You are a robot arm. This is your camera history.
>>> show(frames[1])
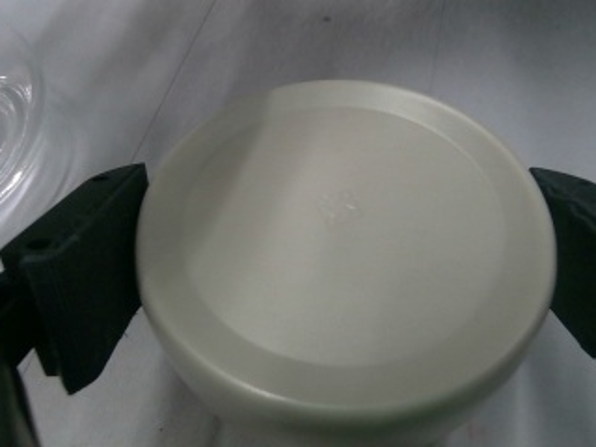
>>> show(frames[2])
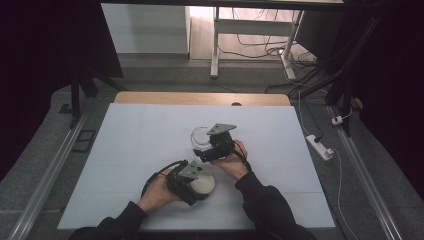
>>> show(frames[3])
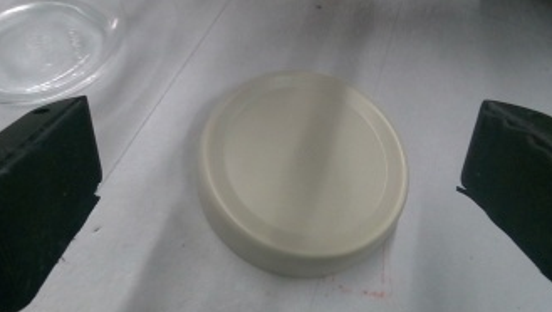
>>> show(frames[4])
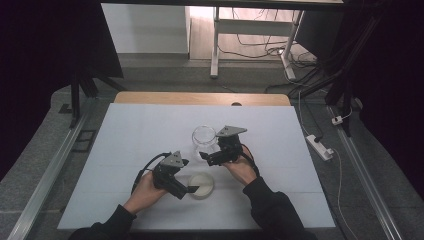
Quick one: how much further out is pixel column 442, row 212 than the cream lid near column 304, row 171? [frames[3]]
2.3cm.
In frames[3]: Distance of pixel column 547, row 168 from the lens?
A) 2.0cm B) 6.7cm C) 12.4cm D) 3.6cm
B
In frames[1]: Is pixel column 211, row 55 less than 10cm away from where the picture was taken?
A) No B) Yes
A
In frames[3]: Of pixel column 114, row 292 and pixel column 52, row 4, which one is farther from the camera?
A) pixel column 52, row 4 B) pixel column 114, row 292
A
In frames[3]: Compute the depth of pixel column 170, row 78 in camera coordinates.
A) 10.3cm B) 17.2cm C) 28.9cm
B
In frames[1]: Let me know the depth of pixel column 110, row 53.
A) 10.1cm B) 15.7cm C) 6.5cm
B
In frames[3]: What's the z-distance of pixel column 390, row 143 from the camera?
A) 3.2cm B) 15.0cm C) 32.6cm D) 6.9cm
B
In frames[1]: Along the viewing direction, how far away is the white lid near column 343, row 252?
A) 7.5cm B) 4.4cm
A
